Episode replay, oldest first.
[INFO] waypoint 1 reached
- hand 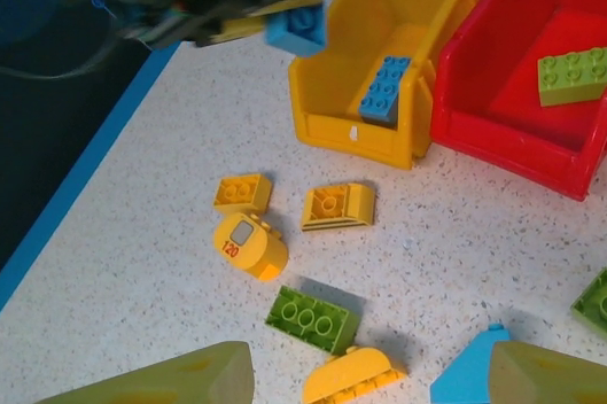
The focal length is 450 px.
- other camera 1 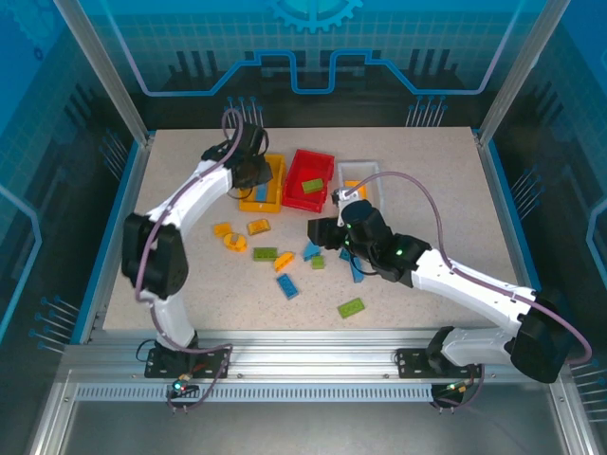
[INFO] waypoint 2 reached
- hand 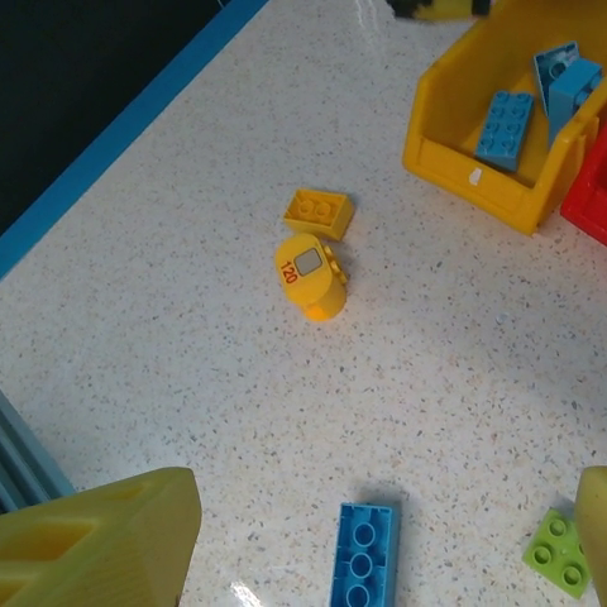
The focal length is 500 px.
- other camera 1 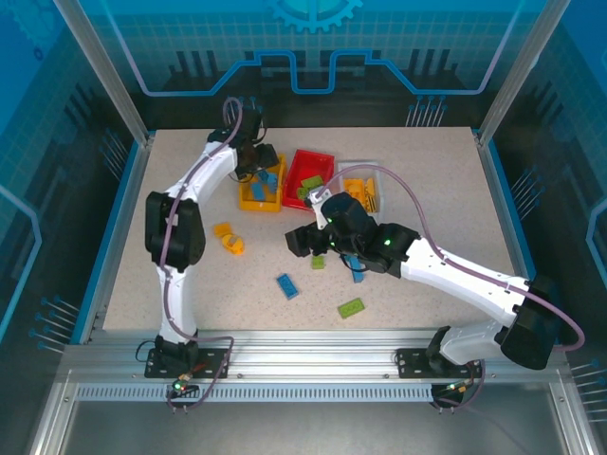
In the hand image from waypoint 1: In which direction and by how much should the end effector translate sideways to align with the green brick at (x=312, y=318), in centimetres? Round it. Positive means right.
-4
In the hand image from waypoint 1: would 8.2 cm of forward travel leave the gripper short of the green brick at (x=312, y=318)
yes
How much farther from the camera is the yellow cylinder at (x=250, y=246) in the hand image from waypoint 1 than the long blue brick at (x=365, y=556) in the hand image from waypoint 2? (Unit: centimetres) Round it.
8
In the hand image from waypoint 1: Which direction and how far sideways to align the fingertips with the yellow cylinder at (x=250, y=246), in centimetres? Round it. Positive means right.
-9
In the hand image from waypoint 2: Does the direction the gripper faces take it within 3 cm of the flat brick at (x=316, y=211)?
no
